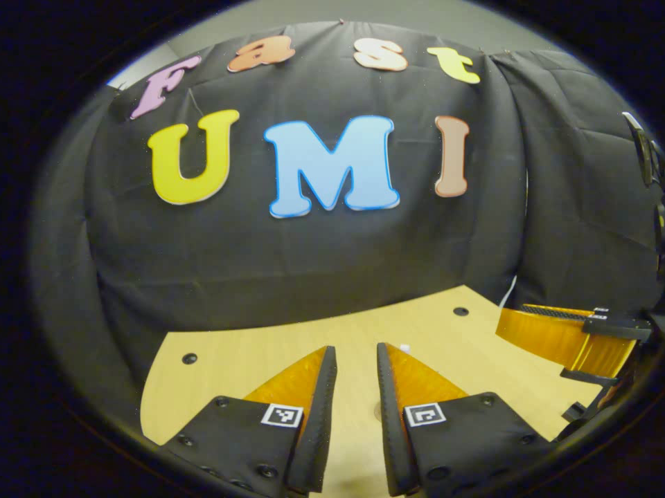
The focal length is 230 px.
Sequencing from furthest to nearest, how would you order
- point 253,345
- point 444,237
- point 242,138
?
point 444,237, point 253,345, point 242,138

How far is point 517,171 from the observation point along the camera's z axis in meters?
0.67

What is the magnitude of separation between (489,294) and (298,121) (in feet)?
4.07

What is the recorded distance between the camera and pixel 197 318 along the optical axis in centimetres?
75.4

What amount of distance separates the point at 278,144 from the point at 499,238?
100.6 centimetres

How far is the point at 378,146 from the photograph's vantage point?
64.1 cm

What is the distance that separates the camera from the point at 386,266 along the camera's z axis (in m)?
0.80

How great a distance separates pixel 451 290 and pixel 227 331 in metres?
1.00

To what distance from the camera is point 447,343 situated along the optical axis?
593 millimetres

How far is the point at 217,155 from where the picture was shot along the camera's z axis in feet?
1.87

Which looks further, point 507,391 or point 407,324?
point 407,324

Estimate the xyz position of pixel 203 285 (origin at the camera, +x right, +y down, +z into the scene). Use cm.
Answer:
(-48.2, 14.8, 71.2)

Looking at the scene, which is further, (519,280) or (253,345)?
(519,280)

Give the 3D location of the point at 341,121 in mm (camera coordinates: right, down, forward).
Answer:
(18, -460, 595)

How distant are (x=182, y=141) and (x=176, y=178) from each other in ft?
0.50

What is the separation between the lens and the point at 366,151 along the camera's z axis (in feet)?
2.12

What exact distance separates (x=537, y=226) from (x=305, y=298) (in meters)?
1.04

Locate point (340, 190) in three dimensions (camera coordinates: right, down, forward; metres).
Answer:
(0.023, -0.211, 0.679)

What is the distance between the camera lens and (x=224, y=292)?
0.73m

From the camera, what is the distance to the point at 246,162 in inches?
23.75

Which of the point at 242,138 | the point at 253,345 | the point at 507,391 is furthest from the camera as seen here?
the point at 253,345

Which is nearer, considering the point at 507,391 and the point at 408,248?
the point at 507,391

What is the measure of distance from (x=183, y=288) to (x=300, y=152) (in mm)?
700
